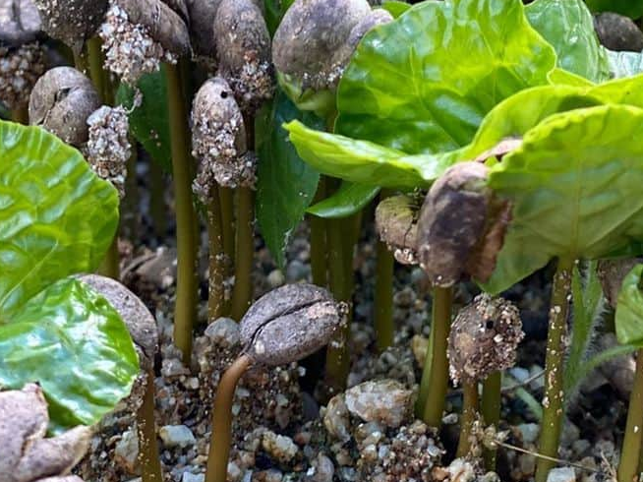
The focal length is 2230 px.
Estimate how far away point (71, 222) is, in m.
0.277
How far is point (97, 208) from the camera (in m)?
0.277
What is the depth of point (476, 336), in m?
0.263
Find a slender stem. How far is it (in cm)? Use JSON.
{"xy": [182, 214], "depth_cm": 30.1}
